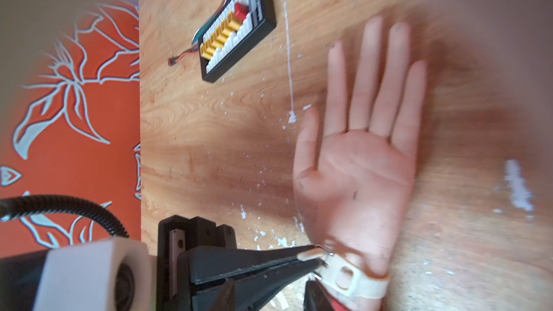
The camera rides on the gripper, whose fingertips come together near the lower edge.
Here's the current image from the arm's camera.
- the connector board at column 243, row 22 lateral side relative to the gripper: Left.
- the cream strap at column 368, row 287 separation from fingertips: 8.5 cm.
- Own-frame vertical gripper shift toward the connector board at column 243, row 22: Up.
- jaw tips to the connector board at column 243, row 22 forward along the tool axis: 24.4 cm.
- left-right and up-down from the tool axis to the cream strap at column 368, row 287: 6.7 cm to the right; 4.1 cm down.
